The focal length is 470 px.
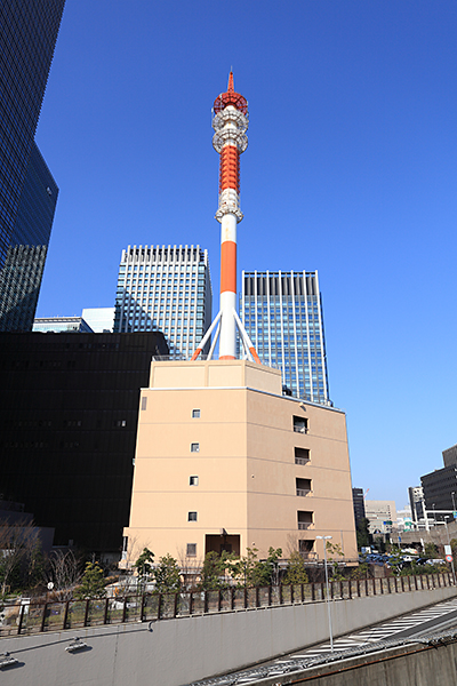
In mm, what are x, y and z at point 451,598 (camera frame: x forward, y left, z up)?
(48719, -23165, -26482)

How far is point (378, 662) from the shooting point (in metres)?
26.9

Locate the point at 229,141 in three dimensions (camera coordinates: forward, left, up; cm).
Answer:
(7375, -9, 3166)

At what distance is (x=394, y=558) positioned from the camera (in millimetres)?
54812

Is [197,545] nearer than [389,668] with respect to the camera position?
No

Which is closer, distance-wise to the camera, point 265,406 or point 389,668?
point 389,668

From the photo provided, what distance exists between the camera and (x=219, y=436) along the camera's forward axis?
50.5 m

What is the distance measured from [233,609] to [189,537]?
1636 cm

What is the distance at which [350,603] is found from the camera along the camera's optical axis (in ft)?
123

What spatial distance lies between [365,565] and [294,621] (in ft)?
67.7

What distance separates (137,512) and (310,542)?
63.7 ft

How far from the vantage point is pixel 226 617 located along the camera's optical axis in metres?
30.2

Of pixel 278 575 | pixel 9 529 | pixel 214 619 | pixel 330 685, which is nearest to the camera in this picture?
pixel 330 685

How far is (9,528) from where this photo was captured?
5294 centimetres

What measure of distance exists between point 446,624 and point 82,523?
181ft

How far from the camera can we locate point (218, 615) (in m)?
30.0

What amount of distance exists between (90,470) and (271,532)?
128 feet

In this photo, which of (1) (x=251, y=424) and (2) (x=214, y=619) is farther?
(1) (x=251, y=424)

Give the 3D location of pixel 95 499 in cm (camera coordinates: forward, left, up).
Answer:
(7469, 2116, -2479)

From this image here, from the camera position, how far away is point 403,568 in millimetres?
61125

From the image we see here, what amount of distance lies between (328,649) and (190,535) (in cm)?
1810

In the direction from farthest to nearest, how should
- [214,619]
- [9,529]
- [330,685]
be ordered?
[9,529] → [214,619] → [330,685]

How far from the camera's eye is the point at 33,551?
49.7 metres
